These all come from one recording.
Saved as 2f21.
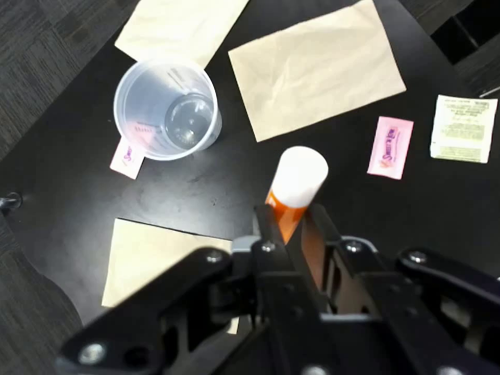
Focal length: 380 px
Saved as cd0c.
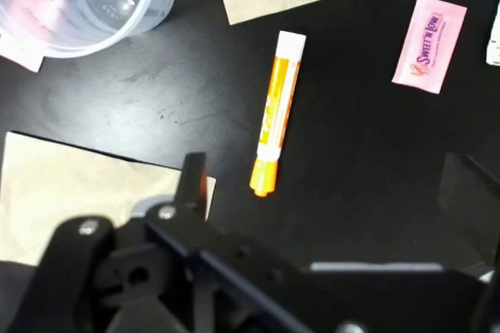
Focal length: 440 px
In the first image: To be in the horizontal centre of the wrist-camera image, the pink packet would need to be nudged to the left.
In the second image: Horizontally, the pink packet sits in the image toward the right.
